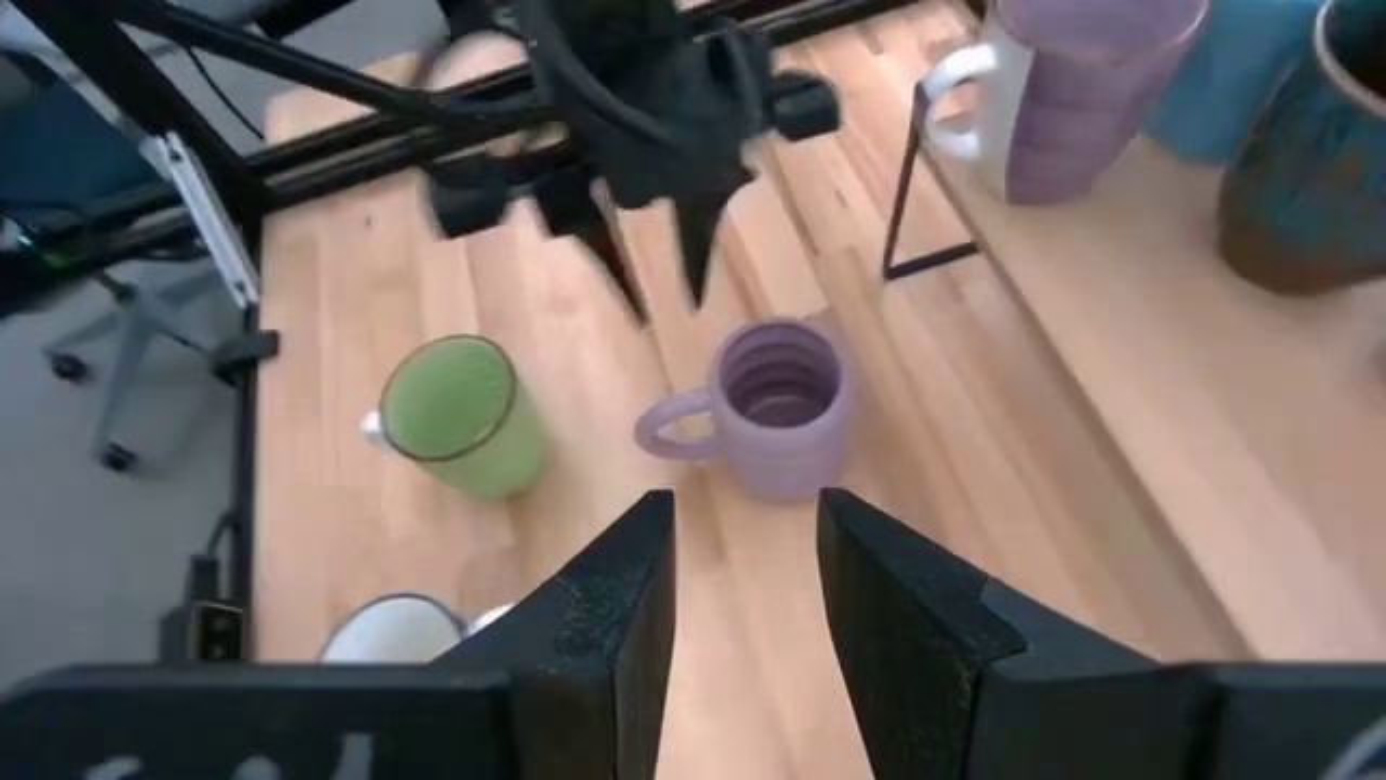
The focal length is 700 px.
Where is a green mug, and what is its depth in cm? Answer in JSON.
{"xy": [455, 419], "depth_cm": 47.7}
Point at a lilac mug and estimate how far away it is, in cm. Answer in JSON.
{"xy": [776, 393], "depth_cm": 46.2}
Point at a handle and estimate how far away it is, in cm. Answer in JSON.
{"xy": [689, 404], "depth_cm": 42.4}
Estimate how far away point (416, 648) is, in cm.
35.6
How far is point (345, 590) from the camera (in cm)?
49.2
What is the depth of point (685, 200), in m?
0.31
